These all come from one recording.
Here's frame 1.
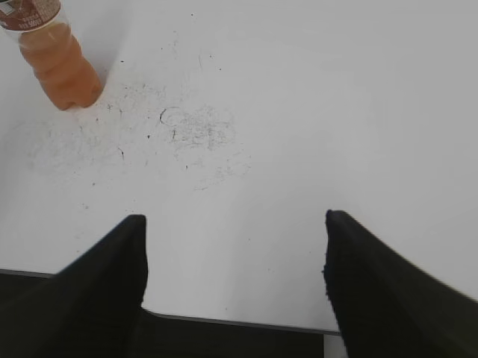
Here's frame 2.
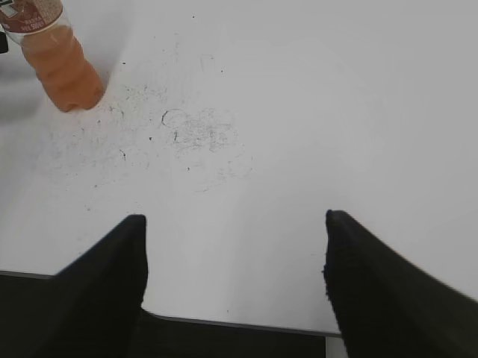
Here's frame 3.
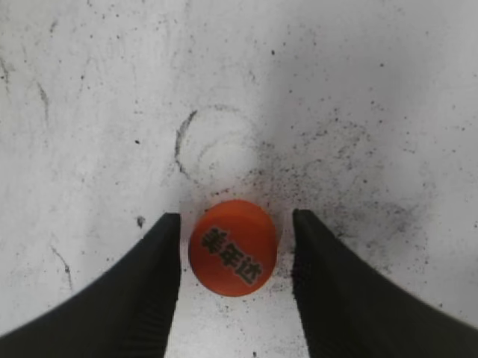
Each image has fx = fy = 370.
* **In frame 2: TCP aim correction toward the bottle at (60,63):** 174 mm left and 12 mm up.
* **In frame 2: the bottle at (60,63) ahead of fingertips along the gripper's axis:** 290 mm.
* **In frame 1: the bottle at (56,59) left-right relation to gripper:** Left.
